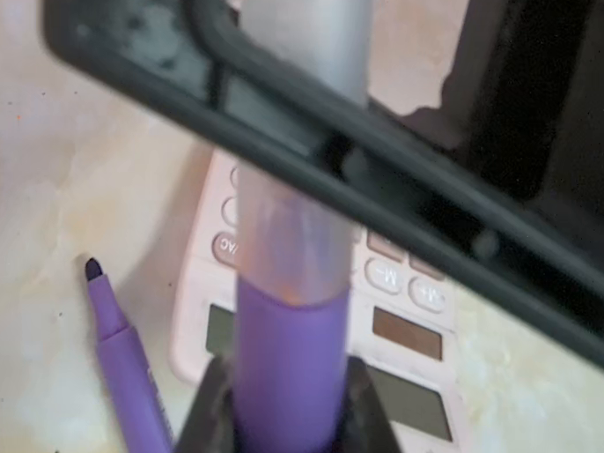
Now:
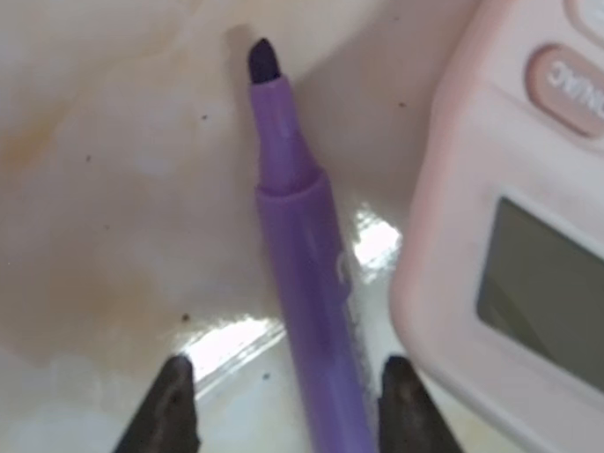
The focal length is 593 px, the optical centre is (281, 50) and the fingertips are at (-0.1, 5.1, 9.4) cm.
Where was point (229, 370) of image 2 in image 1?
out of view
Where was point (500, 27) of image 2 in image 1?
[196, 230]
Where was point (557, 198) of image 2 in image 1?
[232, 299]
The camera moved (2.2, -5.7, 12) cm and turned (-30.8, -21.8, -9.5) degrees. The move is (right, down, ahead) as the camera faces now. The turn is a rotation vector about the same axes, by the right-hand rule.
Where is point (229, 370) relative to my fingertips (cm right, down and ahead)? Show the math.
Match in image 1: out of view, so can't triangulate
Depth ≈ 12.7 cm
Right of the camera ≈ -1.1 cm
Down from the camera ≈ 6.4 cm
Offset = (right, down, depth) - fingertips = (-1.1, 6.4, 12.7) - (-0.1, 5.1, 9.4) = (-1.0, 1.3, 3.3) cm
If I closed now, would that point be between the fingertips? no
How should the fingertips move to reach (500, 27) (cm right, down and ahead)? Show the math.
Match in image 1: (196, 230)
Lens distortion: small, but non-square pixels can throw off triangulation
Depth ≈ 9.9 cm
Right of the camera = (x - centre x) * depth / focal length = (500 - 281) * 9.9 / 593 = 3.7 cm
Down from the camera = (y - centre y) * depth / focal length = (27 - 50) * 9.9 / 593 = -0.4 cm
Offset = (right, down, depth) - fingertips = (3.7, -0.4, 9.9) - (-0.1, 5.1, 9.4) = (3.8, -5.5, 0.5) cm
If I closed now, would that point be between the fingertips? no
